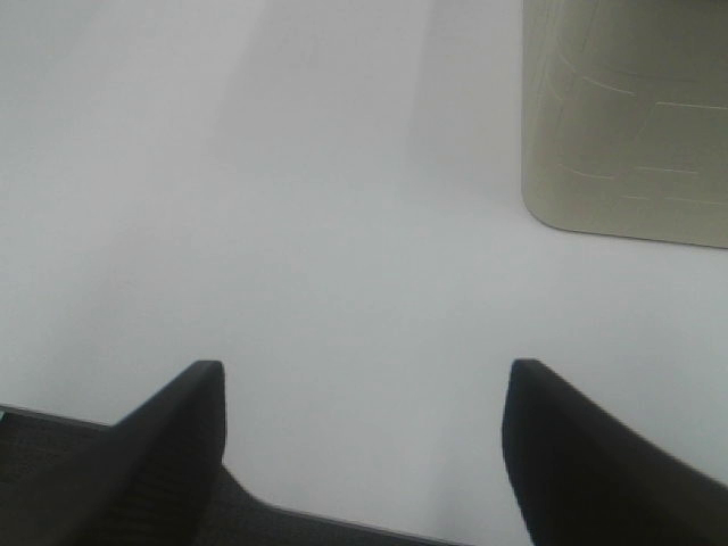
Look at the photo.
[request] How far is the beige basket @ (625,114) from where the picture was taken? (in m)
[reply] Approximately 0.300 metres.
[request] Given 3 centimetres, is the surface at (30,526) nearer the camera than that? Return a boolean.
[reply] False
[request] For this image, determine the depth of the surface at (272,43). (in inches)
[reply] Approximately 19.8 inches.
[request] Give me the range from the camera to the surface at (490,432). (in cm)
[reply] Approximately 32.2 centimetres.
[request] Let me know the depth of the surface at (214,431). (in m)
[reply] Approximately 0.111 metres.
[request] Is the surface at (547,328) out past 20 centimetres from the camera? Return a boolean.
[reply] True
